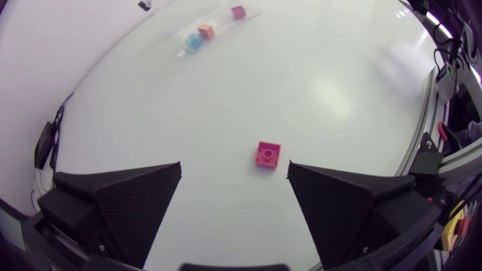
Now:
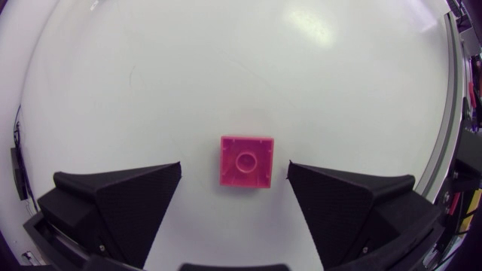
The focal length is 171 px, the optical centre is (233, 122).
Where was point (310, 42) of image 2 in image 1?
[306, 107]
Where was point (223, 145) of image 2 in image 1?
[259, 145]
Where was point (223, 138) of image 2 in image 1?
[260, 142]
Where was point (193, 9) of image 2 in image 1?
[251, 82]
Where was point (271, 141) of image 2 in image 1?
[279, 146]
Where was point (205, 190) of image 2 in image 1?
[243, 171]
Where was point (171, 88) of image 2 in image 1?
[236, 119]
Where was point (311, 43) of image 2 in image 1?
[306, 107]
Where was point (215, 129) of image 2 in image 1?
[255, 141]
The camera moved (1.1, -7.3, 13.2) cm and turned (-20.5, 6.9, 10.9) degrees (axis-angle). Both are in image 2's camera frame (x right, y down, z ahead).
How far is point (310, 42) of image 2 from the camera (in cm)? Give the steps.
Match in image 1: (306, 107)
Lens distortion: too large to triangulate
Estimated depth ≈ 11.7 cm
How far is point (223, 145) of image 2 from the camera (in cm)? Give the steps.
Match in image 1: (259, 145)
Lens distortion: small
Without the rotation = (259, 145) rotated by (20.5, -6.9, -10.9) degrees = (236, 80)
Parallax in y = 80 - 145 = -65 px
Pixels from centre = 80 - 122 = -42 px
Depth = (focal length * move down - pixels from centre * move ahead) / parallax = (171 * (-7.3) - (-42) * 13.2) / (-65) = (-1248.3 - (-554.4)) / (-65) = -693.9 / (-65) = 10.7 cm
